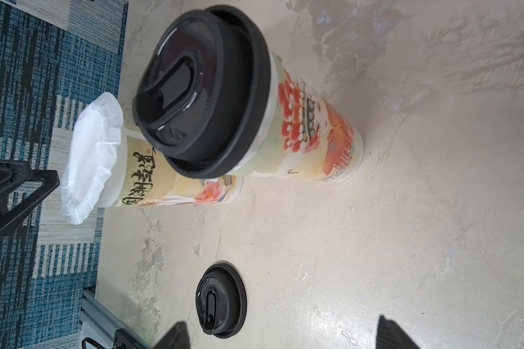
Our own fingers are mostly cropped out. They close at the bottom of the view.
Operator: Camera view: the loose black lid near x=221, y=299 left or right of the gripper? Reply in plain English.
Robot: In the photo, the loose black lid near x=221, y=299 is found to the left of the gripper.
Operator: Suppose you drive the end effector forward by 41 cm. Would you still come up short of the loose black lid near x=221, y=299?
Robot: No.
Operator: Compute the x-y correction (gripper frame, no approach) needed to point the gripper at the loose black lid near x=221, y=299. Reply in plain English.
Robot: In the gripper's own frame, pointing the fingers straight at the loose black lid near x=221, y=299 calls for a shift of 8.2 cm left and 18.8 cm down.
